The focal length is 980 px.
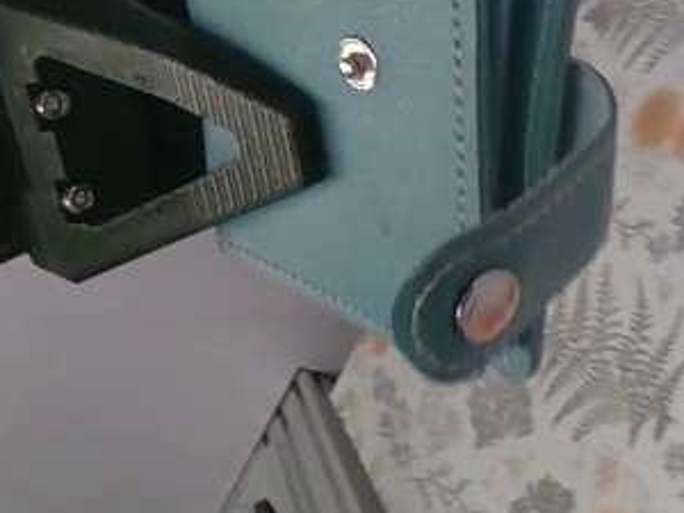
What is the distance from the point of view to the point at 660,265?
20.95 inches

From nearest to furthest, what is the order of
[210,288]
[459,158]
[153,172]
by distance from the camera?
1. [459,158]
2. [153,172]
3. [210,288]

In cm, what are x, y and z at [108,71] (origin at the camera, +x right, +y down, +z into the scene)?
(-4.4, -3.5, 18.7)

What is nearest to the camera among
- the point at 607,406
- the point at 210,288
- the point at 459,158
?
the point at 459,158

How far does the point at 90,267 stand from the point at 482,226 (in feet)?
0.333

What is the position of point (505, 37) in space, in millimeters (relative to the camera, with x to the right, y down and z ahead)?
(24, -31, 137)

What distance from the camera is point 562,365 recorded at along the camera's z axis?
0.581 metres

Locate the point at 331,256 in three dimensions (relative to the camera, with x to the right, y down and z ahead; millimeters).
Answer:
(-1, 0, 180)

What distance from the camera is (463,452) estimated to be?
2.105ft

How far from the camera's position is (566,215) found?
151 mm

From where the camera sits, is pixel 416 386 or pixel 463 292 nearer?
pixel 463 292

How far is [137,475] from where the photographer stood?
0.904 meters

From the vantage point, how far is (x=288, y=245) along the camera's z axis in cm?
18.9

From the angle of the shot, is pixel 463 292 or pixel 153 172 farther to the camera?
pixel 153 172

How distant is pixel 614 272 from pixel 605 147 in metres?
0.432

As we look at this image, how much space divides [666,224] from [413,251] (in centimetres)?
41.3

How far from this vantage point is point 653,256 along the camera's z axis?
1.771ft

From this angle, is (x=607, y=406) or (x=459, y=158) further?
(x=607, y=406)

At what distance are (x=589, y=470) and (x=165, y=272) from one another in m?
0.418

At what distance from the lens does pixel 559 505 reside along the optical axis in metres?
0.547

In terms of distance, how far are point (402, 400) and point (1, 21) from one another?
22.45 inches

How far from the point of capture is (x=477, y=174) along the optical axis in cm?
14.4

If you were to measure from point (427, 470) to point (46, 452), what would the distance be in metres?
0.363
